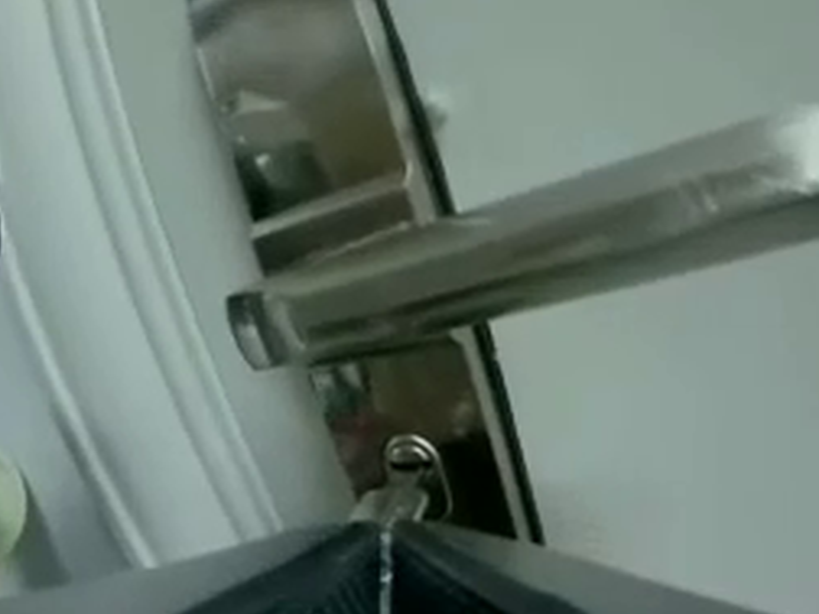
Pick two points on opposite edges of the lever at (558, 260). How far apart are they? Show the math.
Physical span: about 1.9 cm
Edge pixels: (540, 188), (569, 301)
Apparent span = sqrt((569 - 540)^2 + (301 - 188)^2) = 117 px
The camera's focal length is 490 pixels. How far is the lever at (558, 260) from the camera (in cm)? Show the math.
Depth = focal length * physical span / apparent span = 490 * 1.9 / 117 = 8.0 cm
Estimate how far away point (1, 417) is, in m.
0.344
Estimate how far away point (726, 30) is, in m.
0.102
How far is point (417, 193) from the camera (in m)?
0.137
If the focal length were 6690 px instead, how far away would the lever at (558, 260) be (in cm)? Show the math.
Depth = focal length * physical span / apparent span = 6690 * 1.9 / 117 = 108.6 cm
